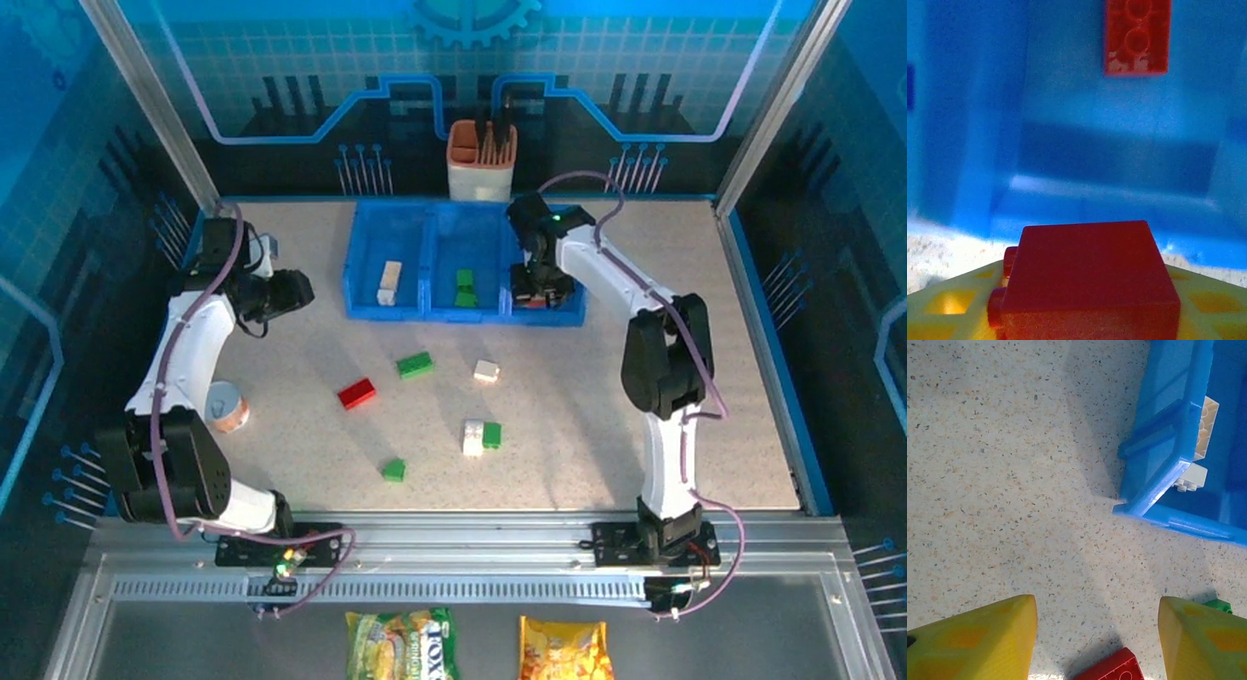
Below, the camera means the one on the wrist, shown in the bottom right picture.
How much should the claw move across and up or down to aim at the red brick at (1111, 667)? Right: 0.014 m, then down: 0.168 m
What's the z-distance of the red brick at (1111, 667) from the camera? ~0.249 m
